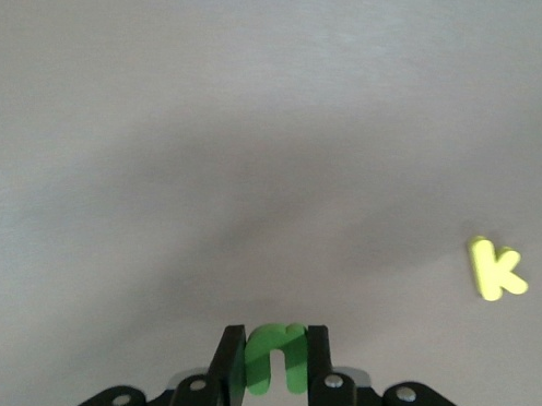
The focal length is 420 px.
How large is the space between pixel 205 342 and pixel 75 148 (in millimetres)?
117

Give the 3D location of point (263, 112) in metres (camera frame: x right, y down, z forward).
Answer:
(-0.003, -0.042, 0.199)

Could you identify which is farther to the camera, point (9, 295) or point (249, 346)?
point (9, 295)

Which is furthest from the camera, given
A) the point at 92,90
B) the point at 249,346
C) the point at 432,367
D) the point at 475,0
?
the point at 432,367

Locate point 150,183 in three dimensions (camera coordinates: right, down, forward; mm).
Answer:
(-58, -9, 210)

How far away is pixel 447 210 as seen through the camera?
0.669 feet

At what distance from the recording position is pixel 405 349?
222 millimetres

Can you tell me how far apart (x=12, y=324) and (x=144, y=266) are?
0.257 feet

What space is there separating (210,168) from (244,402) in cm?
13.0

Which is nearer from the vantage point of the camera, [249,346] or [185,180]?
[249,346]

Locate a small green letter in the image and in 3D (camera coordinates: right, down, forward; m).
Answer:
(270, 341), at (0.000, 0.047, 0.146)

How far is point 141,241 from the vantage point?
21.7 centimetres

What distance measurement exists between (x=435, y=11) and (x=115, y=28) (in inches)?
5.72

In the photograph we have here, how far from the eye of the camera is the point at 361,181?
204 mm

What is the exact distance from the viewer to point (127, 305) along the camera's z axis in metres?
0.226

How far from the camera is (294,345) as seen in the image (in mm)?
146

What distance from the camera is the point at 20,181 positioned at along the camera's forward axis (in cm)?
21.4

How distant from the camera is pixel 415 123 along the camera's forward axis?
195 mm
